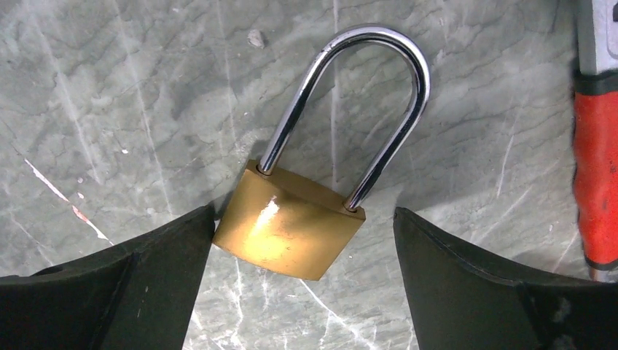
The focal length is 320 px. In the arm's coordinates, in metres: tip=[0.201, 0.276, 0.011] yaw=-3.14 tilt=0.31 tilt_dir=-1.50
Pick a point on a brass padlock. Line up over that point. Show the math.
Brass padlock: pixel (290, 222)
Spot straight below the gripper: (302, 213)
Gap right in the picture ≈ -0.005 m
Gap up in the picture ≈ 0.005 m (as if seen from straight overhead; perspective puts the point's pixel below the landing spot)
Picture right, in the arm's axes = (cos(yaw), sin(yaw)) = (cos(-3.14), sin(-3.14)) = (-1.000, -0.002)
Picture up, in the arm's axes = (-sin(yaw), cos(yaw)) = (0.002, -1.000)
Move = gap right * picture right + gap up * picture up = -0.005 * (-1.000, -0.002) + 0.005 * (0.002, -1.000) = (0.005, -0.005) m
Target = tip + move = (0.201, 0.276) + (0.005, -0.005) = (0.206, 0.271) m
Distance to move = sqrt(0.005^2 + (-0.005)^2) = 0.007 m
Lined up before moving (within 0.02 m)? 0.007 < 0.02, so yes
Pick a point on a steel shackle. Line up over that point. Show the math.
Steel shackle: pixel (367, 33)
Spot straight below the gripper: (302, 213)
Gap right in the picture ≈ 0.024 m
Gap up in the picture ≈ 0.078 m
Picture right, in the arm's axes = (cos(yaw), sin(yaw)) = (cos(-3.14), sin(-3.14)) = (-1.000, -0.002)
Picture up, in the arm's axes = (-sin(yaw), cos(yaw)) = (0.002, -1.000)
Move = gap right * picture right + gap up * picture up = 0.024 * (-1.000, -0.002) + 0.078 * (0.002, -1.000) = (-0.024, -0.078) m
Target = tip + move = (0.201, 0.276) + (-0.024, -0.078) = (0.177, 0.198) m
Distance to move = sqrt((-0.024)^2 + (-0.078)^2) = 0.082 m
Lined up before moving (within 0.02 m)? 0.082 >= 0.02, so no
